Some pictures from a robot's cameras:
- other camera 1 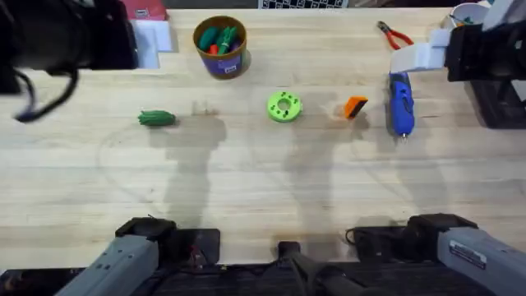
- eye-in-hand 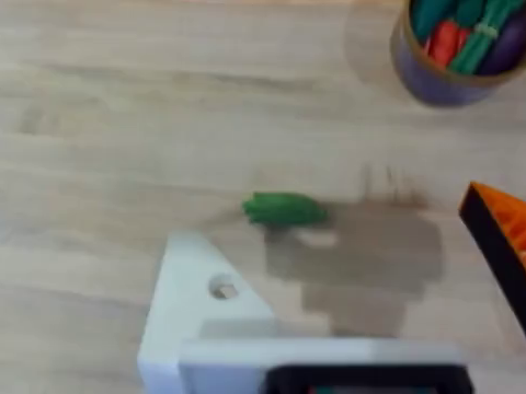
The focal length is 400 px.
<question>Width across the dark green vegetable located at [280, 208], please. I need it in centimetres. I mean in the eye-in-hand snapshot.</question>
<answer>Measured across, the dark green vegetable located at [280, 208] comes to 4.4 cm.</answer>
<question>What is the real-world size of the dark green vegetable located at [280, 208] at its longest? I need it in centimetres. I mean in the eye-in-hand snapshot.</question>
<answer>Along its longest axis, the dark green vegetable located at [280, 208] measures 9.9 cm.</answer>
